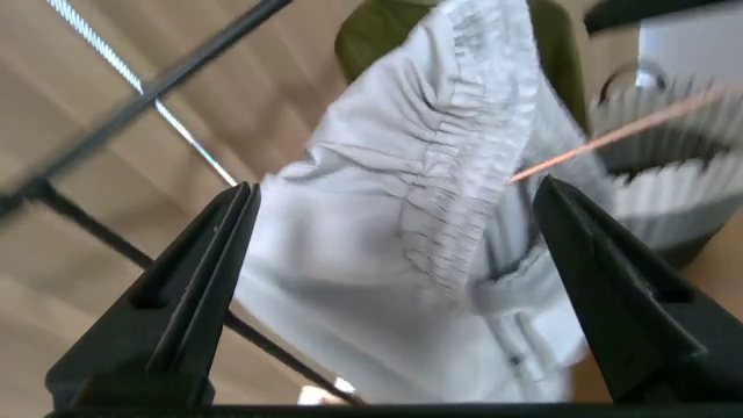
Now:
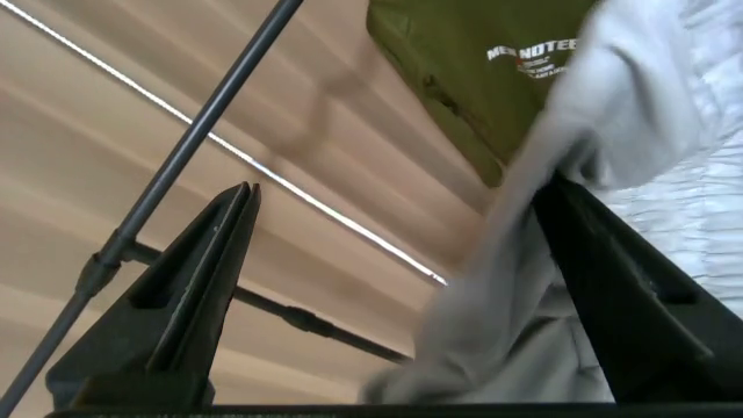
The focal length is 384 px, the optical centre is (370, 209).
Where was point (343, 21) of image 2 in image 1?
[312, 36]
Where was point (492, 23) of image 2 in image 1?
hidden
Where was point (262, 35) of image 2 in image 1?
[238, 28]
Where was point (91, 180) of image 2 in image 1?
[8, 117]
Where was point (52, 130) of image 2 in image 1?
out of view
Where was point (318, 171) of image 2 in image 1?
[257, 167]
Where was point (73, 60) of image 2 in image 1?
out of view
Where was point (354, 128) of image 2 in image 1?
[301, 135]
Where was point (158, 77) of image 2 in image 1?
[117, 35]
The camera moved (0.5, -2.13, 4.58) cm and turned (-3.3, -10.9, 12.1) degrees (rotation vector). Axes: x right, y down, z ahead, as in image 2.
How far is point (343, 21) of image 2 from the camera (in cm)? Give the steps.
Match in image 1: (312, 36)
Lens distortion: small
With the camera's turn undone = (312, 36) rotated by (3.3, 10.9, -12.1) degrees = (347, 21)
Shift in x = 347 - 343 = 4 px, too small to triangulate
Estimated depth ≈ 74.6 cm
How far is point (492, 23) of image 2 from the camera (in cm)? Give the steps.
Match in image 1: hidden, so can't triangulate
Estimated depth ≈ 59.6 cm
